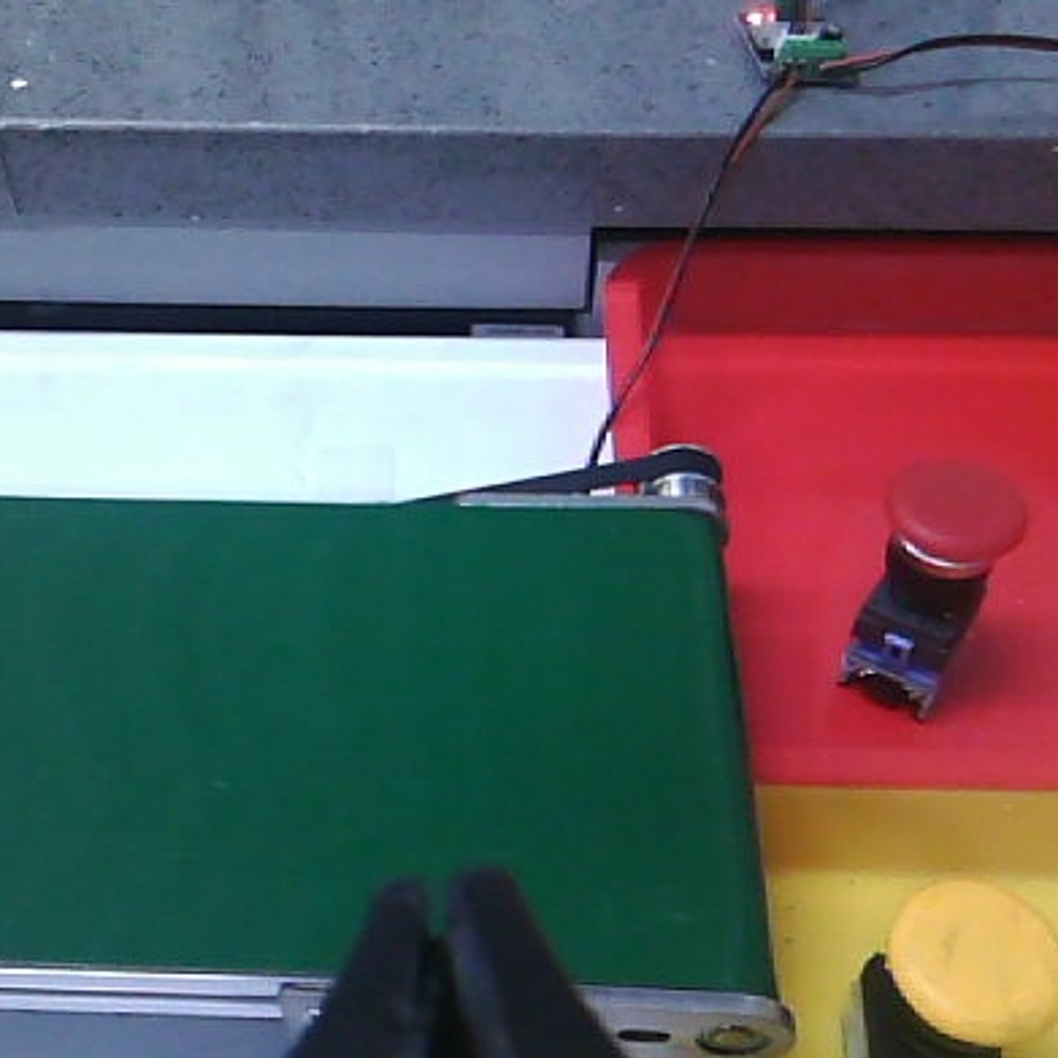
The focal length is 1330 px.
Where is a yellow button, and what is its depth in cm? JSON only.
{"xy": [975, 959], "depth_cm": 29.0}
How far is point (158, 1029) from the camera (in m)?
0.333
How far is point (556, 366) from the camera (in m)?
0.539
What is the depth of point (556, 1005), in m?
0.089
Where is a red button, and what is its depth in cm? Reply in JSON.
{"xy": [959, 512], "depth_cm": 36.9}
